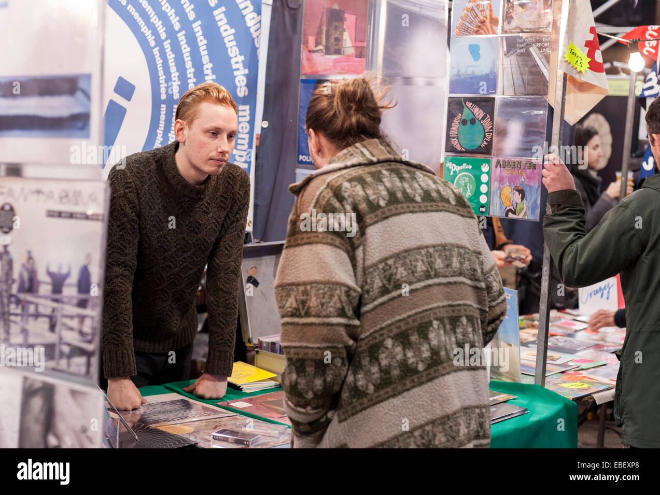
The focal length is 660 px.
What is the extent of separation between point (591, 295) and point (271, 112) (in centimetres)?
227

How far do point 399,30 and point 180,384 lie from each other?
6.34ft

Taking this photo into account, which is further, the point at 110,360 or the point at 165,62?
the point at 165,62

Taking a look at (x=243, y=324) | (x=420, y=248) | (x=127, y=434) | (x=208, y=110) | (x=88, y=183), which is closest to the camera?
(x=88, y=183)

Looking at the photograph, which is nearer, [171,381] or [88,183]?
[88,183]

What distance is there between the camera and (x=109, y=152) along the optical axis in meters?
3.20

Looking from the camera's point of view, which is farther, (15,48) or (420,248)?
(420,248)

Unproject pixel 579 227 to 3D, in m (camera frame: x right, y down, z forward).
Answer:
(0.82, -0.06, 2.16)

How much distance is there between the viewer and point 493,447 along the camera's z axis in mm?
2048

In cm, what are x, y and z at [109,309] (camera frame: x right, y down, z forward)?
(-69, 19, 205)

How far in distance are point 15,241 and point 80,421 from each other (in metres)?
0.32

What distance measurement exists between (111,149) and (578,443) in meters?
3.64

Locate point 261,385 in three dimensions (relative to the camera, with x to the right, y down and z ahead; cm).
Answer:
(-26, 53, 250)

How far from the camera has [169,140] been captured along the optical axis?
10.9ft

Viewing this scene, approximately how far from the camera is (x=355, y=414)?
1391 millimetres

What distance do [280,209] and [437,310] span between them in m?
2.34

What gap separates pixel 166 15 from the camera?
128 inches

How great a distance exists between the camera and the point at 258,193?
3649mm

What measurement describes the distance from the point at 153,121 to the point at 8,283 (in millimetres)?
2336

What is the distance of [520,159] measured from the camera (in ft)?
8.43

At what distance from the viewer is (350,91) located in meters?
1.48

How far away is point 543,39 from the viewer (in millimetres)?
2492

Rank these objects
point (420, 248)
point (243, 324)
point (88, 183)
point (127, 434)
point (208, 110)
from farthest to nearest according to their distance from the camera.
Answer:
point (243, 324) > point (208, 110) > point (127, 434) > point (420, 248) > point (88, 183)
